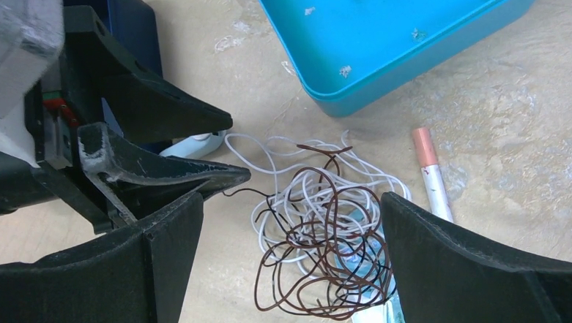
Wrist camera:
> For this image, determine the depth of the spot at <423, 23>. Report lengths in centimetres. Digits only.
26
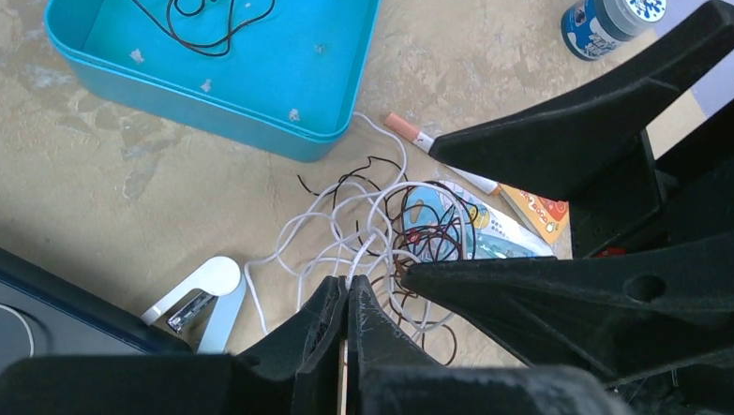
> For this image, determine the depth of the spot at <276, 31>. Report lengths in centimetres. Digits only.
33
